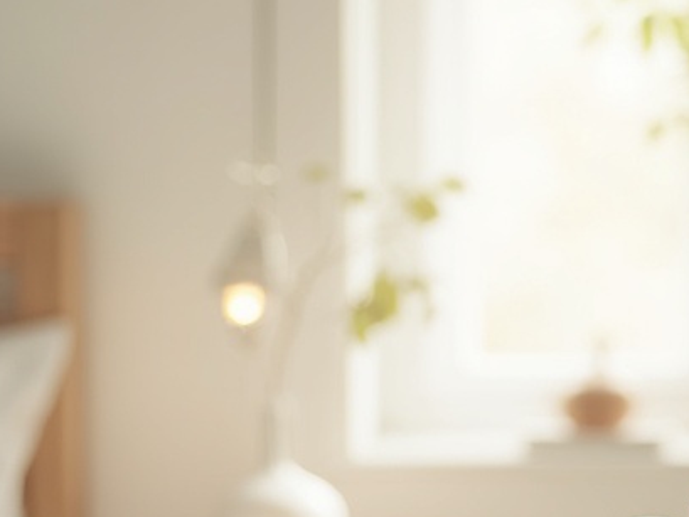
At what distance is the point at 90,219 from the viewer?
2.85 metres

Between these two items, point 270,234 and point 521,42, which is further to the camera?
point 521,42

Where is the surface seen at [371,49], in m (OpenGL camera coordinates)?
(0.04, 0.33, -3.00)

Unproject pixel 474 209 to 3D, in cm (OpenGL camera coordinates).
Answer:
(22, 8, -319)

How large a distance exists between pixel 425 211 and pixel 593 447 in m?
0.44

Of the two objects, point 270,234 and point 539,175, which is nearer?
point 270,234

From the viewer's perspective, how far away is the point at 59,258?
2.75 m

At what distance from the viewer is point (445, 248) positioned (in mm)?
3159

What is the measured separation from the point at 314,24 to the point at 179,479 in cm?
71

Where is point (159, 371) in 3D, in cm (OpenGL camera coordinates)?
(-28, -17, -283)

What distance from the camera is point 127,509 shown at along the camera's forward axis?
9.29 ft

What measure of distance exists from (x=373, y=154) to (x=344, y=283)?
0.37 m

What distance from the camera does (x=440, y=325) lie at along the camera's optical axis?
10.3ft

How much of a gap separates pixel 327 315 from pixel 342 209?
160mm

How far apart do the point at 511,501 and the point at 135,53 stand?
2.88ft

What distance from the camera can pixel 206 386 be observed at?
2.83 metres

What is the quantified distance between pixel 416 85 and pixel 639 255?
18.8 inches

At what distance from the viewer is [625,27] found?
3.13 m

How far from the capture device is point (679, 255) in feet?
10.4

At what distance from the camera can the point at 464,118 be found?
3.19 m
